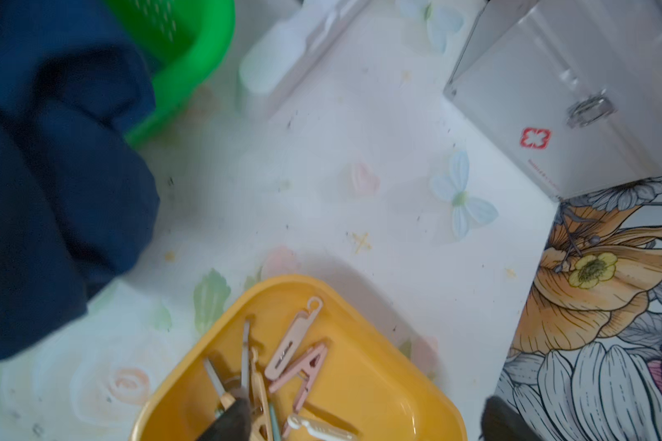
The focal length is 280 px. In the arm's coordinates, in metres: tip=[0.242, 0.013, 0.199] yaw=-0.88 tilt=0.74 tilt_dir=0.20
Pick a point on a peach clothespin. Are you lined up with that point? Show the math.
Peach clothespin: at (283, 354)
Spot straight below the gripper: (294, 343)
Offset right in the picture ≈ -0.008 m
Offset up in the picture ≈ -0.009 m
Picture right, in the arm's axes = (cos(yaw), sin(yaw)) = (cos(-0.88), sin(-0.88)) = (0.637, -0.771)
Picture up, in the arm's axes = (-sin(yaw), cos(yaw)) = (0.771, 0.637)
Move = offset right × picture right + offset up × picture up = -0.008 × (0.637, -0.771) + (-0.009) × (0.771, 0.637) = (-0.012, 0.000) m
Target = tip + move = (0.242, 0.013) + (-0.012, 0.000) = (0.230, 0.013) m
Distance to move = √((-0.012)² + 0.000²) = 0.012 m
Lined up (within 0.02 m)? 0.012 < 0.02, so yes
